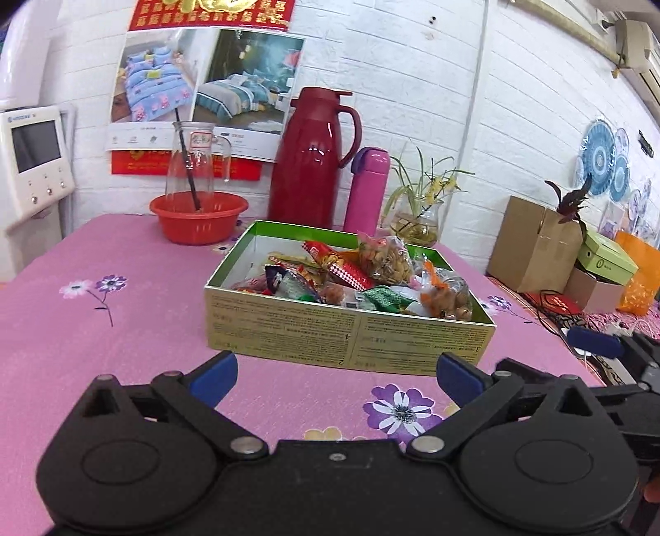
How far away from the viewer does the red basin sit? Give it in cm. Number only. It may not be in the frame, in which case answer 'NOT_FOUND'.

43.5

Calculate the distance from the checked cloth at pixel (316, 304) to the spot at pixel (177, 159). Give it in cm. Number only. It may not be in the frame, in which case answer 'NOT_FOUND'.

NOT_FOUND

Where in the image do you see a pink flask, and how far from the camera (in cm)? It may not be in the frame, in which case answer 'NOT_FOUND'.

(365, 190), 52.9 cm

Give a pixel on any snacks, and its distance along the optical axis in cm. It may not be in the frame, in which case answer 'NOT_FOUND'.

(363, 271), 33.6 cm

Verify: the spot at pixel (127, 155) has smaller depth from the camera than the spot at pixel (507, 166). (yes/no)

Yes.

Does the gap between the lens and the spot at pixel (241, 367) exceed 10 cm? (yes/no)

Yes.

